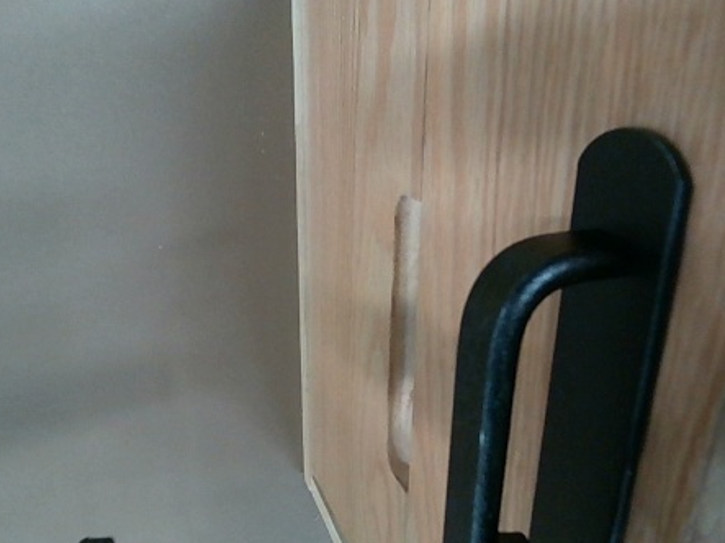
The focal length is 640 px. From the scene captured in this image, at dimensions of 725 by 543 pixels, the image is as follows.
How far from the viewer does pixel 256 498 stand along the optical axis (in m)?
0.423

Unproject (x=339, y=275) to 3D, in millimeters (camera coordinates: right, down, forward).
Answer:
(-12, 2, 316)

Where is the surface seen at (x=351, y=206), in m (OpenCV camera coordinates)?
(-0.005, -0.029, 0.290)

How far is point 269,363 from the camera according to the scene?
398 millimetres

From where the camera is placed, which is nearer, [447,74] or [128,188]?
[447,74]

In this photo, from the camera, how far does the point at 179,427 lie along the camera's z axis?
1.273 feet

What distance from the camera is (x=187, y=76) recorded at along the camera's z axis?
0.334 metres

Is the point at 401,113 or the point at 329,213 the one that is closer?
the point at 401,113

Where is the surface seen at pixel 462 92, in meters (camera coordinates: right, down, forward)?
(0.029, -0.052, 0.189)

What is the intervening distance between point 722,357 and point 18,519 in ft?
1.298

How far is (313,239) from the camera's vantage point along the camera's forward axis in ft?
1.169

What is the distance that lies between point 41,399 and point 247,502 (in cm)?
15.1

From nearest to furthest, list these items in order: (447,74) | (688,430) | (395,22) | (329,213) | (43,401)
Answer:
(688,430) < (447,74) < (395,22) < (329,213) < (43,401)

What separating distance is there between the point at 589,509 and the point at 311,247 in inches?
9.49

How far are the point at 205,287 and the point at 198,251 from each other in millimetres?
22

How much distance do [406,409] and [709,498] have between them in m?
0.143

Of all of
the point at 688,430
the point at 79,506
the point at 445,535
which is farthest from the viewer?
the point at 79,506

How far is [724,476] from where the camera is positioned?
0.115 m

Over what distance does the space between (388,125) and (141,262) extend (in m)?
0.180

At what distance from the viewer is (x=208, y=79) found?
1.109ft

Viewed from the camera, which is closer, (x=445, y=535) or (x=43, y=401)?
(x=445, y=535)

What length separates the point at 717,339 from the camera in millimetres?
114

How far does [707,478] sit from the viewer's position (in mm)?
118
